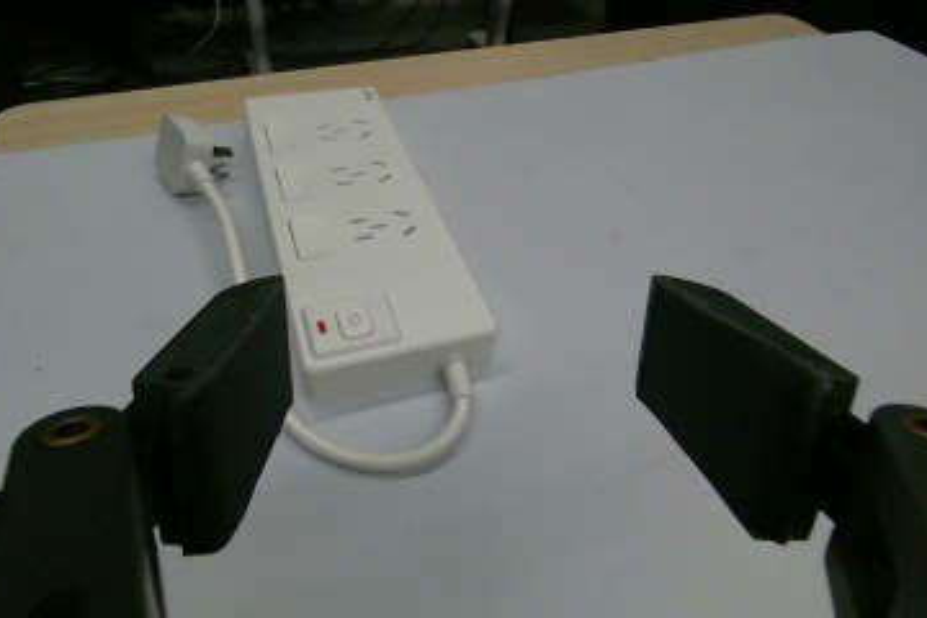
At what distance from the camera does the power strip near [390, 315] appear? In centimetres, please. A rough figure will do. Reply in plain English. Along the camera's viewing axis, the power strip near [390, 315] is 24 centimetres out.
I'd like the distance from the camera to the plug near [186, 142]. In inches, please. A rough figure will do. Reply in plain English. The plug near [186, 142] has a depth from the camera of 12 inches.
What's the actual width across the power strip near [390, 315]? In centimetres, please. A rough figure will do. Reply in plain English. The width across the power strip near [390, 315] works out to 8 centimetres.
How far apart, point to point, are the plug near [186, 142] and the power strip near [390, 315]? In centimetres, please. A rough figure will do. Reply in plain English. The straight-line distance between the plug near [186, 142] and the power strip near [390, 315] is 16 centimetres.
